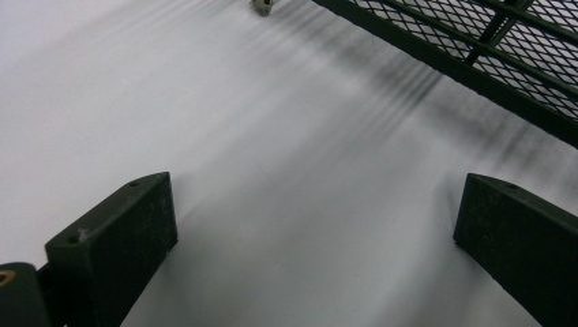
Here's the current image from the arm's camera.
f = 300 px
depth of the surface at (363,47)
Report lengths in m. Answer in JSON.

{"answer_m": 0.149}

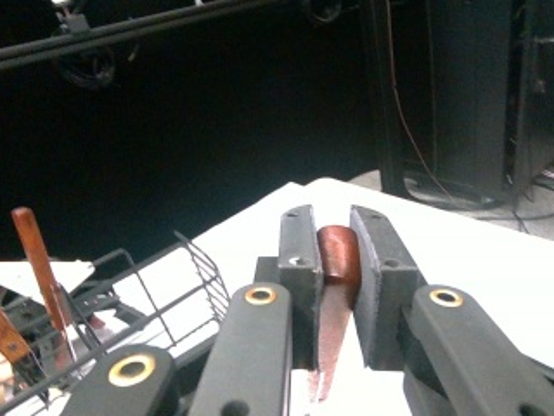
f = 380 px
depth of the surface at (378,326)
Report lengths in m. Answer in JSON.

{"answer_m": 0.079}

